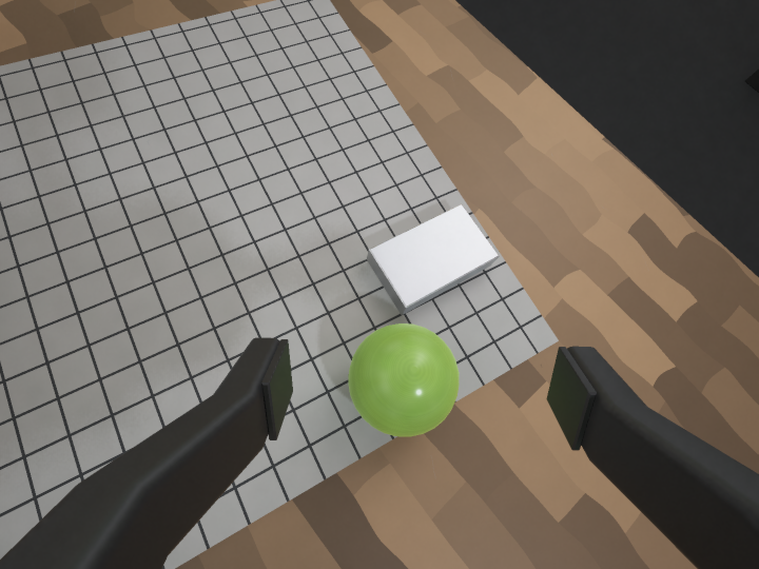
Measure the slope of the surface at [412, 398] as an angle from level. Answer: 25°
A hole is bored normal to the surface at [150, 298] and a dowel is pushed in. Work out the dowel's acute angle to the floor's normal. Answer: 0°
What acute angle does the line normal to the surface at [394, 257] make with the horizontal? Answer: 90°
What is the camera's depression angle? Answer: 68°
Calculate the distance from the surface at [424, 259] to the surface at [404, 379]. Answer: 9 cm
